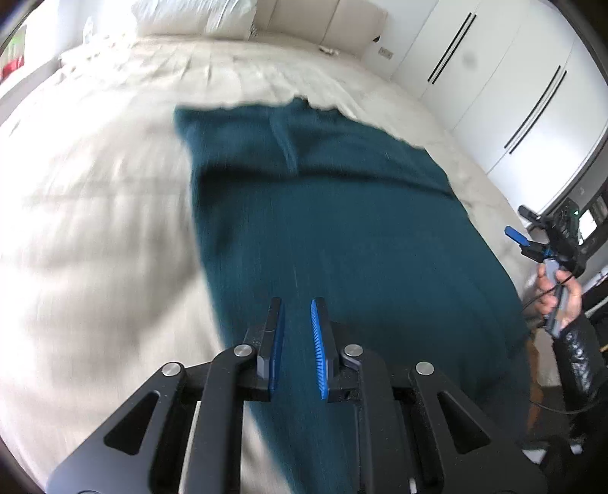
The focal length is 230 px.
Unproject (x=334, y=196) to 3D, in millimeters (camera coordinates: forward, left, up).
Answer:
(246, -39, 51)

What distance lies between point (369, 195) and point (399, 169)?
114 mm

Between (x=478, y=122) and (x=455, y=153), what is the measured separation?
4.171ft

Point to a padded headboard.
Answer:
(323, 22)

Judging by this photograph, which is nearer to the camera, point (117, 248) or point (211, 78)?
point (117, 248)

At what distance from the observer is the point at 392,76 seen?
1.938 metres

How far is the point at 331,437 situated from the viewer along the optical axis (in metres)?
0.116

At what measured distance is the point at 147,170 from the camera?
184 millimetres

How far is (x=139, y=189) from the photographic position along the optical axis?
0.170 meters

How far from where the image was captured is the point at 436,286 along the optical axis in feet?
0.728

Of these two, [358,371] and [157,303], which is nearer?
[358,371]

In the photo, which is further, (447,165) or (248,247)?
(447,165)

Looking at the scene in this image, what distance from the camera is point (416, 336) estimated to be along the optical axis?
0.587ft

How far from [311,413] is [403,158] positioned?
15.80 inches

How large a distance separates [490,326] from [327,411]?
25.0cm

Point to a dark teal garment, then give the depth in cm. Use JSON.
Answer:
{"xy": [342, 236], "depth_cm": 21.6}

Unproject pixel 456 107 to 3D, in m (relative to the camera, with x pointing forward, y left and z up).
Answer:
(1.429, -1.377, 1.188)

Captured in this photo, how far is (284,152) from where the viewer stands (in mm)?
260

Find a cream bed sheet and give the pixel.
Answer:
[95,227]

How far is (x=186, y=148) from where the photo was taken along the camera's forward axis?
22.0 cm
